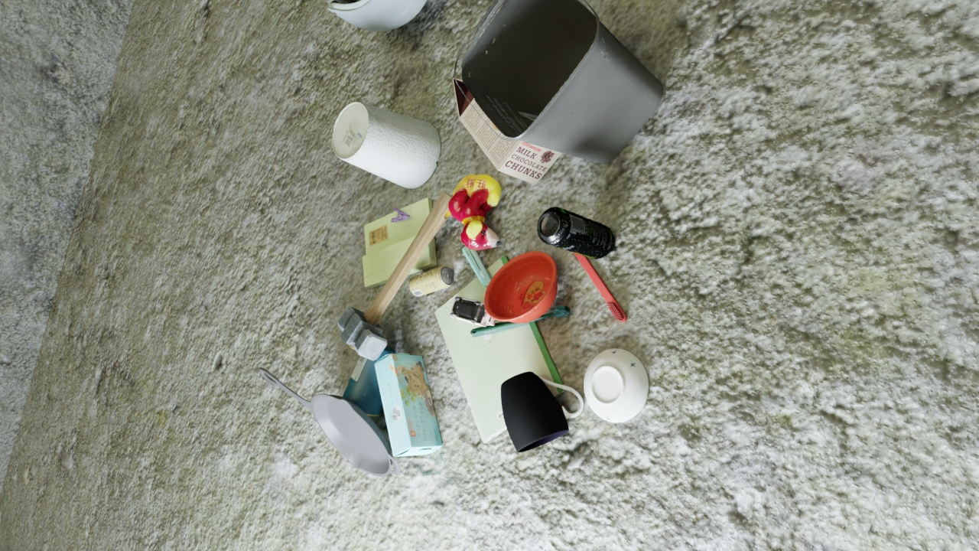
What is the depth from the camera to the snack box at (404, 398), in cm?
121.8
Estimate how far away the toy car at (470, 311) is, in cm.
115.8
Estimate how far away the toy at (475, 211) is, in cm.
118.9
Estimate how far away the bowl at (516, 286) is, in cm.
108.1
